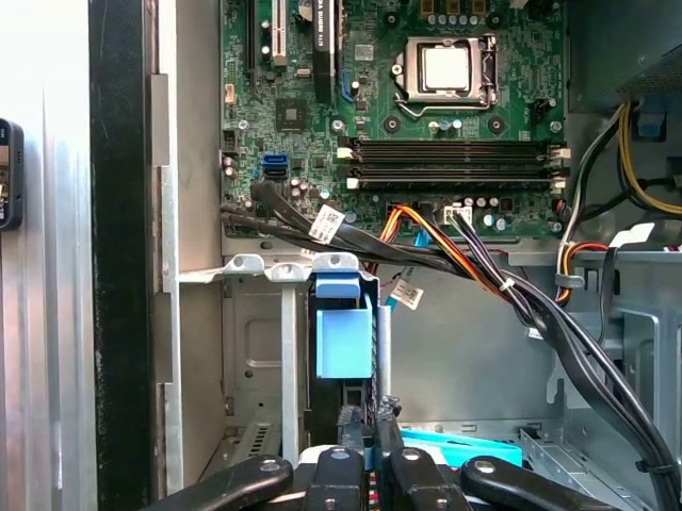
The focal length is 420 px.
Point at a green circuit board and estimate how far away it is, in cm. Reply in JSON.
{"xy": [529, 43], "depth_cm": 30.0}
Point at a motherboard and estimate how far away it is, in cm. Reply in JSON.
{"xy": [368, 105], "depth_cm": 29.7}
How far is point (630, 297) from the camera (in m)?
0.236
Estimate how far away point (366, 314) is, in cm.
16.0
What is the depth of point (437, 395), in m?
0.322
